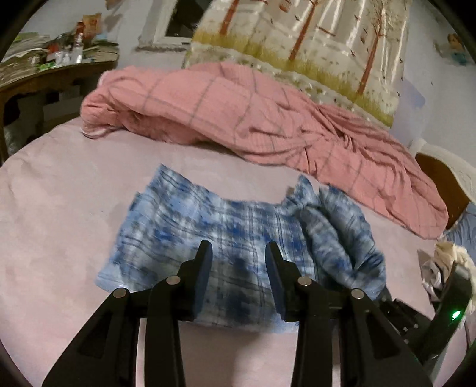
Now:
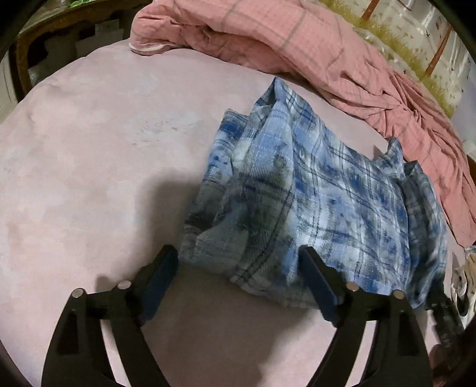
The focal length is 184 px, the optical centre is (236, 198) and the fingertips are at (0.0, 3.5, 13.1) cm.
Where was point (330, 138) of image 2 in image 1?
[211, 199]
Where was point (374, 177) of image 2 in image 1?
[258, 221]
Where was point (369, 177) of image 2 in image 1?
[252, 222]
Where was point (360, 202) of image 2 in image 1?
[231, 246]
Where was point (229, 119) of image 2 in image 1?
[135, 200]
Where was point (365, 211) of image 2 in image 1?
[237, 252]
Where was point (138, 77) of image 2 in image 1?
[85, 165]
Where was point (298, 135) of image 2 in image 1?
[174, 205]
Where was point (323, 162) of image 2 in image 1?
[198, 220]
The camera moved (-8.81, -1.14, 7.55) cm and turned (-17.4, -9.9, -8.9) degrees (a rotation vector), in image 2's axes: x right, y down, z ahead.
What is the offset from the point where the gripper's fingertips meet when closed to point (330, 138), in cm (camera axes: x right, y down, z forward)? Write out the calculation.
In image 1: (211, 199)
Lens distortion: too large to triangulate
Depth ≈ 18.0 cm
Right of the camera ≈ 10.6 cm
Down from the camera ≈ -6.8 cm
From the fingertips = (right, down, depth) - fingertips = (10.6, -6.8, 18.0) - (0.0, 3.5, 13.1) = (10.6, -10.3, 4.9) cm
Between the fingers? no
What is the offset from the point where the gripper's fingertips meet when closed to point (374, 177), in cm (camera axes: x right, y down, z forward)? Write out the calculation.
In image 1: (258, 221)
Lens distortion: too large to triangulate
Depth ≈ 17.3 cm
Right of the camera ≈ 16.5 cm
Down from the camera ≈ -2.5 cm
From the fingertips = (right, down, depth) - fingertips = (16.5, -2.5, 17.3) - (0.0, 3.5, 13.1) = (16.5, -6.0, 4.2) cm
Between the fingers? no
